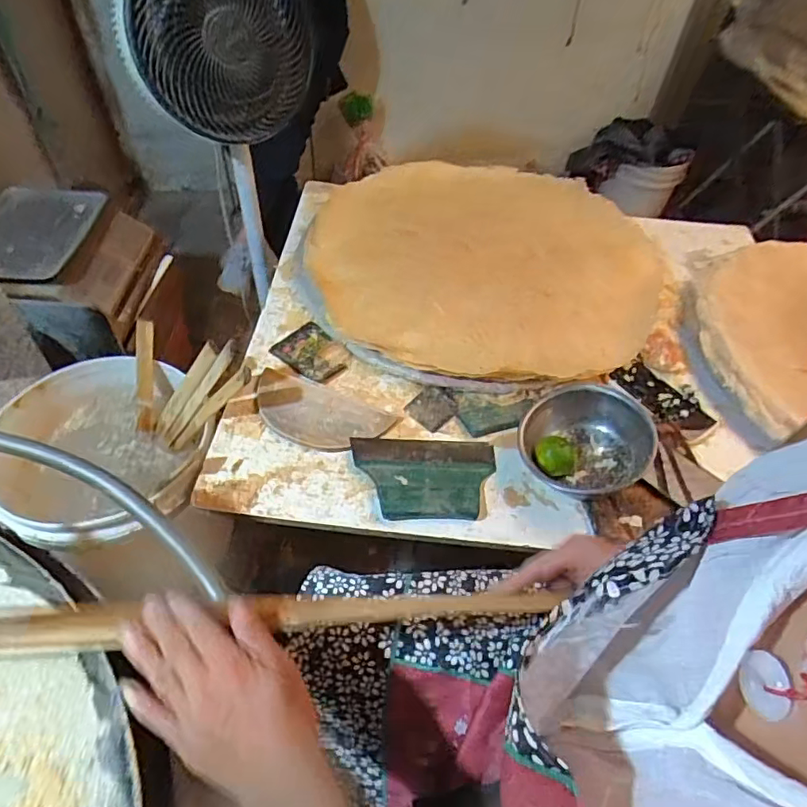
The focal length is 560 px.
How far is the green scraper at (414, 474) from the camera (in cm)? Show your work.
Opposite edges: (354, 464), (495, 464)
Real span: about 18.4 cm
Apparent span = 495 - 354 = 141 px
Depth = focal length * real span / apparent span = 560 * 18.4 / 141 = 73.1 cm
